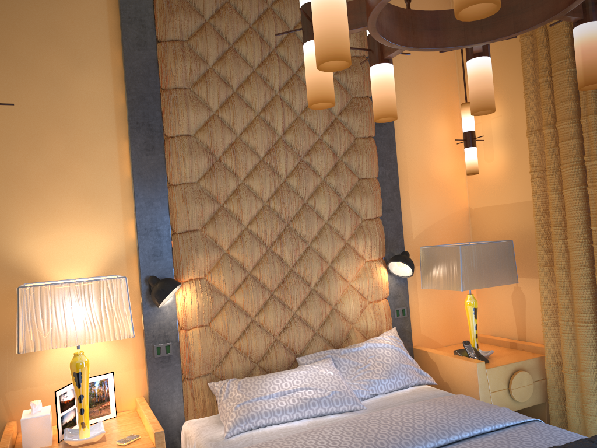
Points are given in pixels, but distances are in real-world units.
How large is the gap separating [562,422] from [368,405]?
1.31m

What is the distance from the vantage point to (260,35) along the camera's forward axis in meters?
3.42

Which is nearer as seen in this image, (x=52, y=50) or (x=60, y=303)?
(x=60, y=303)

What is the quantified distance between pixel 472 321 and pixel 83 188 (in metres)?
2.65

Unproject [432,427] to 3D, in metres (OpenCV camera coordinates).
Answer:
(0.64, 0.91, 2.44)

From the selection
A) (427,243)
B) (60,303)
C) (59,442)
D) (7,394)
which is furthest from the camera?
(427,243)

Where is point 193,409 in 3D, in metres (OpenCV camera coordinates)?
(-0.63, 1.04, 3.09)

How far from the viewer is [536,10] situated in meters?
1.62

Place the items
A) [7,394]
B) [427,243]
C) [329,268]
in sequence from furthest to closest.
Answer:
[427,243], [329,268], [7,394]

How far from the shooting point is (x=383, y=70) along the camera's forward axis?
1.87 m

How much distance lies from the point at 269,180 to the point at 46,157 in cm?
131

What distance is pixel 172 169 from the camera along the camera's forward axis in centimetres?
312

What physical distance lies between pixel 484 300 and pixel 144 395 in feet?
8.64

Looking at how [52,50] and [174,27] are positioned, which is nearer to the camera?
[52,50]

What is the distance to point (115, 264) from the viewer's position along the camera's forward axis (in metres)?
3.03

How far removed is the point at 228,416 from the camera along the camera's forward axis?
2.79m

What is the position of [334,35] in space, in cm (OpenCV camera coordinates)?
(9, -47, 123)

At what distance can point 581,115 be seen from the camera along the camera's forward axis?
302 cm

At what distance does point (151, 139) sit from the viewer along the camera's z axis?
10.2 ft

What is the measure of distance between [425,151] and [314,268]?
53.3 inches

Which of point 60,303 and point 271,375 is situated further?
point 271,375

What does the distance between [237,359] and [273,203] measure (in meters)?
1.02

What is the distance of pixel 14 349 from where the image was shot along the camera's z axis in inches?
110
